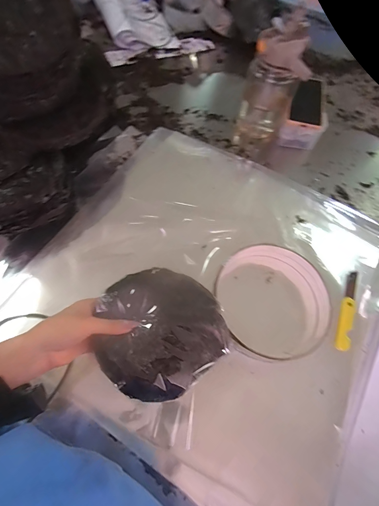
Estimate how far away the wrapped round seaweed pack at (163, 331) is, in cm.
38.7
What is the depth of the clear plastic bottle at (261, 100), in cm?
61.0
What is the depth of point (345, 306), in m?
0.476
